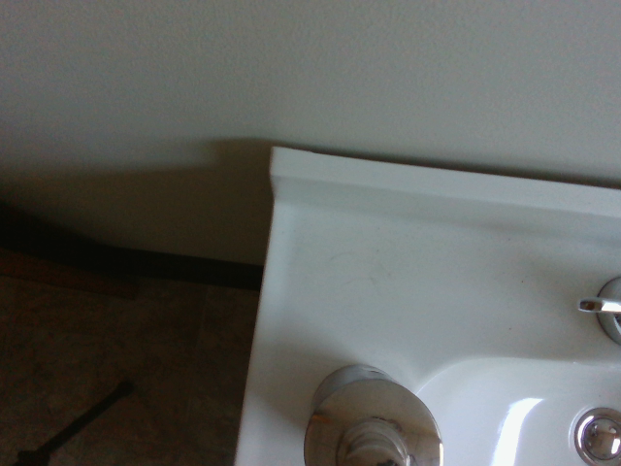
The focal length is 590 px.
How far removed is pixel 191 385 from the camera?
1210 millimetres

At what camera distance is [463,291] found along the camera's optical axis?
40.1 cm

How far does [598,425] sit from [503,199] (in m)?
0.177

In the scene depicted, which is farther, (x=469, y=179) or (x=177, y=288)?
(x=177, y=288)

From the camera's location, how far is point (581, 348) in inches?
15.76

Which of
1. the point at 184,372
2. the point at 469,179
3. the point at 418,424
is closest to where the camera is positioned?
the point at 418,424

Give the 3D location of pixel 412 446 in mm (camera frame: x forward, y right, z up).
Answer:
(261, 44, -96)

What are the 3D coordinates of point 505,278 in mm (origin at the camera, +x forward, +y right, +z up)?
(403, 132, -35)

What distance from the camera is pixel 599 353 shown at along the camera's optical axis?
0.401m

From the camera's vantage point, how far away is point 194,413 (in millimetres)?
1201

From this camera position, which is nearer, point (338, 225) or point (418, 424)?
point (418, 424)

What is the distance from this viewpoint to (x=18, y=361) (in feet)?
4.059

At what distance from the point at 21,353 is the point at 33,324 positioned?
0.064m

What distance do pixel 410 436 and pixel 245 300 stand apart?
992 millimetres

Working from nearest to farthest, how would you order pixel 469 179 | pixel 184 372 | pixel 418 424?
pixel 418 424 → pixel 469 179 → pixel 184 372

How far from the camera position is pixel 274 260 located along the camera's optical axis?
1.308 feet

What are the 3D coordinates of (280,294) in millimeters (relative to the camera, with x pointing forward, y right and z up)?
(395, -21, -45)

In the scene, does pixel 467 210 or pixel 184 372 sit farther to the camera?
pixel 184 372

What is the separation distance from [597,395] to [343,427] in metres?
0.234

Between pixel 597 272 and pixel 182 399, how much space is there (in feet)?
3.202

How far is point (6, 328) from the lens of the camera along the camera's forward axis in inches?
49.03

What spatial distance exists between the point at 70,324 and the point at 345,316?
100.6 centimetres

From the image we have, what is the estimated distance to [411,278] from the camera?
1.317ft
